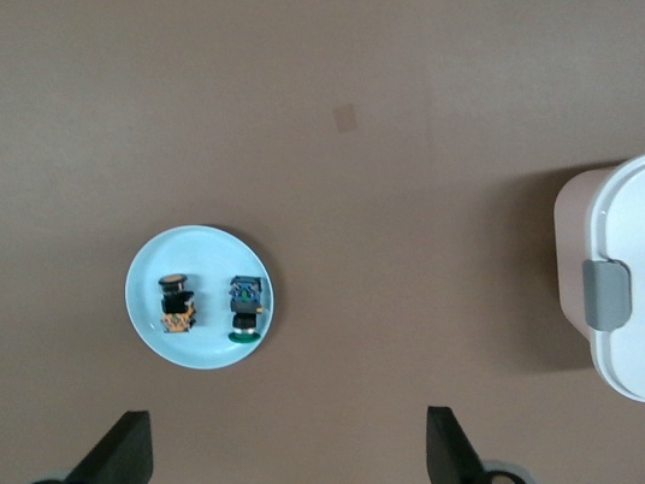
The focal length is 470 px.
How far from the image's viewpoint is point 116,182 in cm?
56.7

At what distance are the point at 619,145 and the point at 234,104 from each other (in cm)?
44.8

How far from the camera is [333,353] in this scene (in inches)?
23.60

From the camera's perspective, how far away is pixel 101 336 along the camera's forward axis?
0.608 meters

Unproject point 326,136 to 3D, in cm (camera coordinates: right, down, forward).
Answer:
(0.5, -12.3, 54.7)

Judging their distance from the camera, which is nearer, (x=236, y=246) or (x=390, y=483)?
(x=236, y=246)

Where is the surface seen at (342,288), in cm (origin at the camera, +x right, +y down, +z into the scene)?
(2.4, 5.8, 58.2)

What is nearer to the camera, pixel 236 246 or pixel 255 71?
pixel 255 71

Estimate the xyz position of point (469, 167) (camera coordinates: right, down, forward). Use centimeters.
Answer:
(17.3, -8.7, 54.7)

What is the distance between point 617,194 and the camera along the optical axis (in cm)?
39.6

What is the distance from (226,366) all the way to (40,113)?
0.386 m

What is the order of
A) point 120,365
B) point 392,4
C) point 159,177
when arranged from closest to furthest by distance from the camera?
point 392,4 → point 159,177 → point 120,365

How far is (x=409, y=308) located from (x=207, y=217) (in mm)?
275

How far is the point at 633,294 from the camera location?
41.0 cm

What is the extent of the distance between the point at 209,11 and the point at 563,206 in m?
0.448

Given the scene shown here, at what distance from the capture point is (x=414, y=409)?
2.000ft

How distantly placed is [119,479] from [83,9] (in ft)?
1.856

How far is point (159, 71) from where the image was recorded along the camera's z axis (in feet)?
1.770

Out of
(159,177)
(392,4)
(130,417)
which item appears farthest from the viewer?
(159,177)

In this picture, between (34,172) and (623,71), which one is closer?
(623,71)

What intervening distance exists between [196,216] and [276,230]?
9.9cm

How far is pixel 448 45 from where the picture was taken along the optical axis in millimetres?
522

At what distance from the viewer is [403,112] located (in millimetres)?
538
